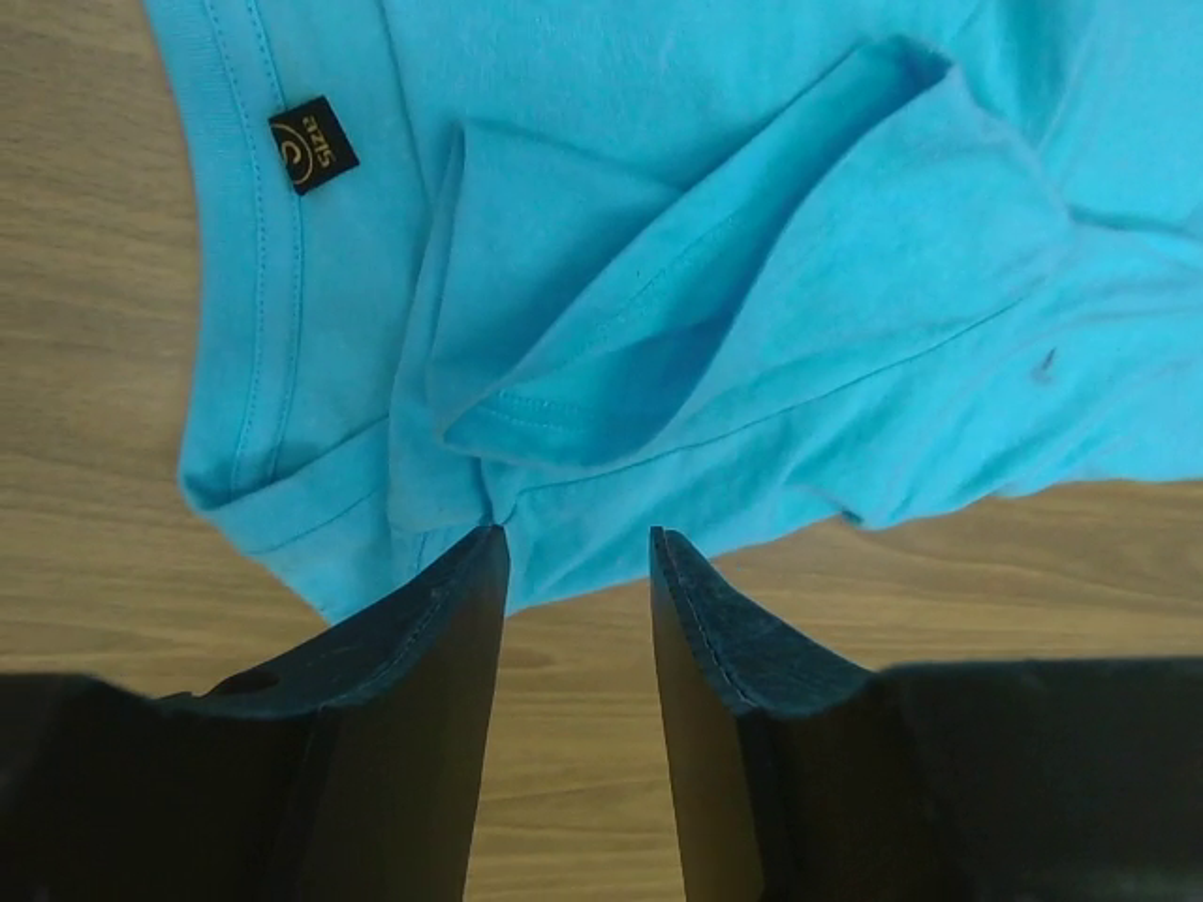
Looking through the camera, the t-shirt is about 19.0 centimeters away.
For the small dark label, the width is 1.5 centimeters.
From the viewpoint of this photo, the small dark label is 16.2 centimeters away.
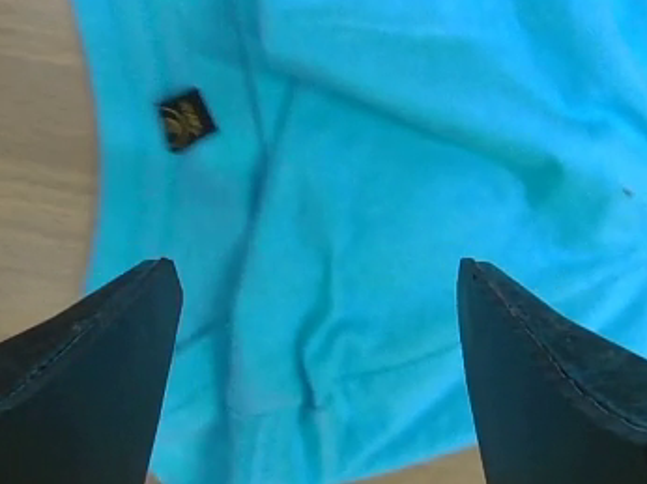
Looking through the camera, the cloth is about 23.3 centimeters away.
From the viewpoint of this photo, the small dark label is 22.5 centimeters away.
